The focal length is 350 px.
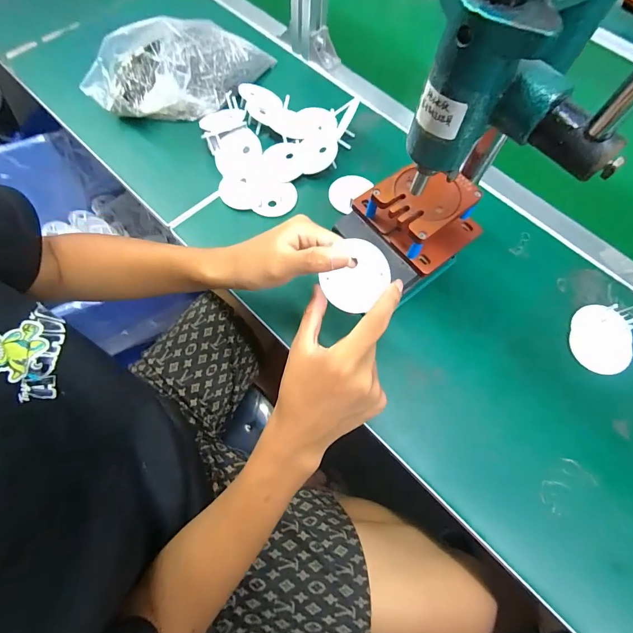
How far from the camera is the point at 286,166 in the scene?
1.520 ft

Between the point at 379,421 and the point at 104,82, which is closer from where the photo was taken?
the point at 379,421

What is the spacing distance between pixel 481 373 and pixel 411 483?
29.1cm

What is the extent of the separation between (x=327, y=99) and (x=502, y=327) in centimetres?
41.2

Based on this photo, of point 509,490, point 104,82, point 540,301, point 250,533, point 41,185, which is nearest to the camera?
point 250,533

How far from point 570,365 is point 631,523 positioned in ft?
0.501

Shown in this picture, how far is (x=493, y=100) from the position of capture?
205 mm

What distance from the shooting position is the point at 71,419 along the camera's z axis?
301 mm

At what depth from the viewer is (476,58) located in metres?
0.183

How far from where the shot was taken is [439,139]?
0.231 m

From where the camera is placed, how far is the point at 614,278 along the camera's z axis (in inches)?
16.73

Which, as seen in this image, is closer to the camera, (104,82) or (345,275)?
(345,275)

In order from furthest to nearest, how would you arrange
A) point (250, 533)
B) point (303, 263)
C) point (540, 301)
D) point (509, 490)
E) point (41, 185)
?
point (41, 185), point (540, 301), point (509, 490), point (250, 533), point (303, 263)

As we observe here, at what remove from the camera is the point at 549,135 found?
0.666 feet

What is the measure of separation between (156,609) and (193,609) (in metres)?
0.029

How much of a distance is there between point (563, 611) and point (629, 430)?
18.5 centimetres

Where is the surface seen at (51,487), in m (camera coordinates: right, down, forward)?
(-0.193, 0.124, 0.256)

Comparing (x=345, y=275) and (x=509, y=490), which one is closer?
(x=345, y=275)

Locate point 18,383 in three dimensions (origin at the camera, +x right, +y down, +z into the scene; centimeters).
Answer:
(-23.0, 5.1, 26.9)

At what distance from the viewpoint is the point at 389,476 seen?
1.958 ft

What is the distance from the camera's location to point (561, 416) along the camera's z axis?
36.6cm

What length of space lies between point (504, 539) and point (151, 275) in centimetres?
41.8

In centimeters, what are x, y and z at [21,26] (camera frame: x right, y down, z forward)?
(-48.4, -47.6, 56.6)
